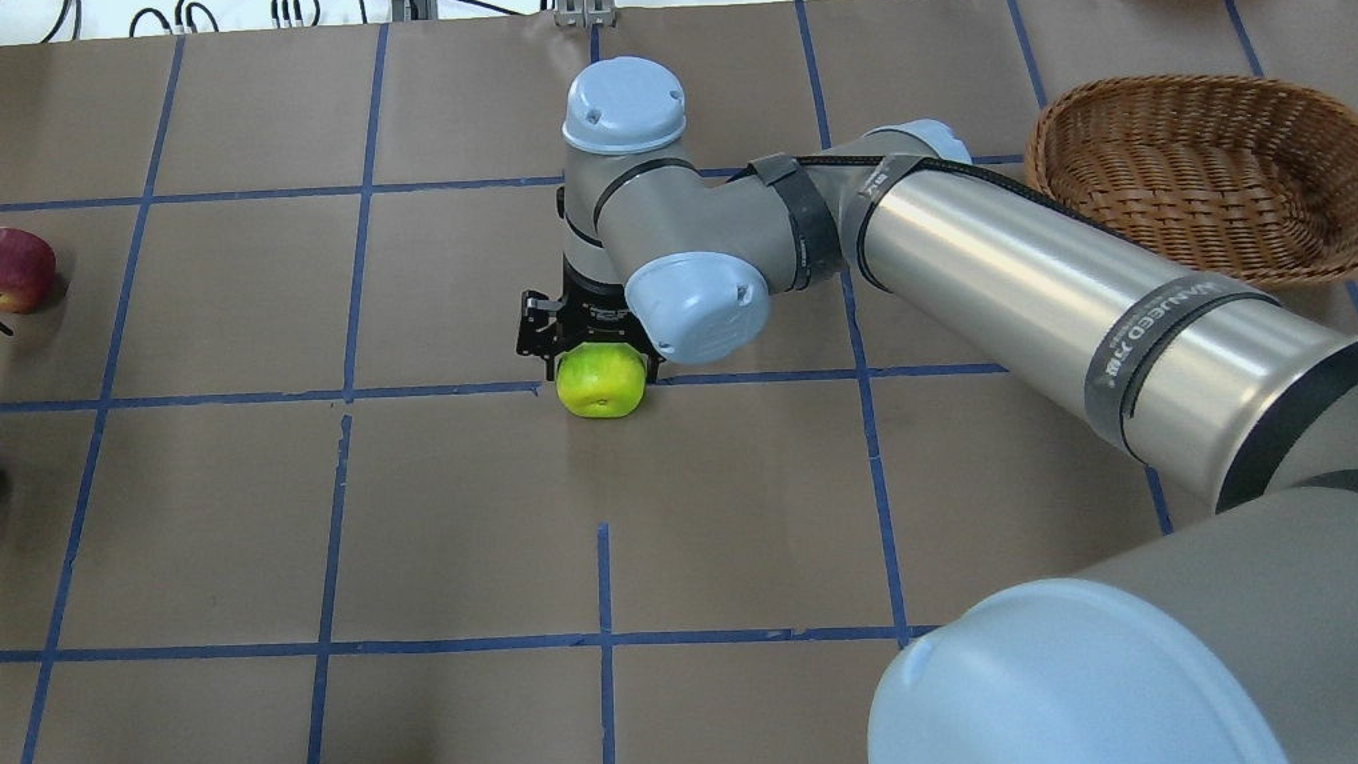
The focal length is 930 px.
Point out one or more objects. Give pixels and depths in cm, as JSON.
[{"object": "wicker basket", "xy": [1281, 184], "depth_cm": 91.3}, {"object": "bright red apple", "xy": [10, 270], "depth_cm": 90.3}]
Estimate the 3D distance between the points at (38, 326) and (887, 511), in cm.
84.8
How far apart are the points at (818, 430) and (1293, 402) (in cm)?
55.9
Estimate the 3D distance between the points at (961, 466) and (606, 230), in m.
0.44
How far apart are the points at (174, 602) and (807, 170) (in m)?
0.64
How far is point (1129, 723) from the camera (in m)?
0.20
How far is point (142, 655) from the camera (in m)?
0.80
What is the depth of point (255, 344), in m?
0.92
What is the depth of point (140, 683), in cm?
79.4
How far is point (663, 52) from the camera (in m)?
1.04
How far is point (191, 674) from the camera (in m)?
0.79
